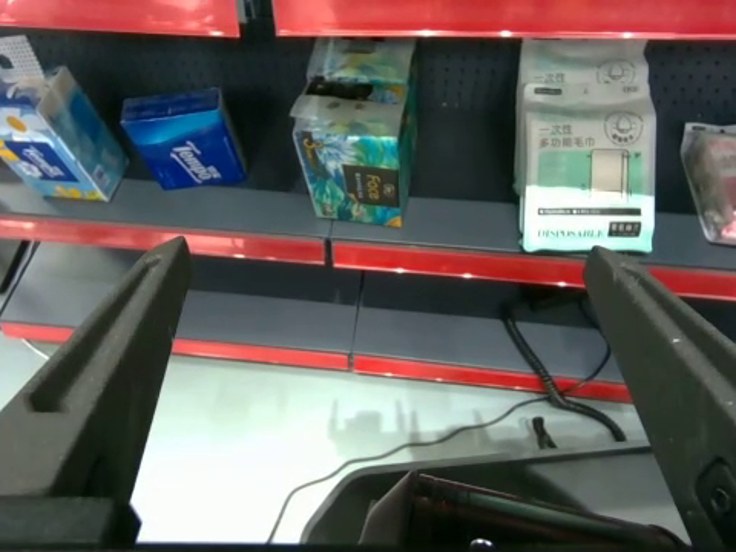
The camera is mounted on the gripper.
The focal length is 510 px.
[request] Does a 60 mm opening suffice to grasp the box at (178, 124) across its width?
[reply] no
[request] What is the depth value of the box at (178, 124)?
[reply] The box at (178, 124) sits about 28.0 in away.
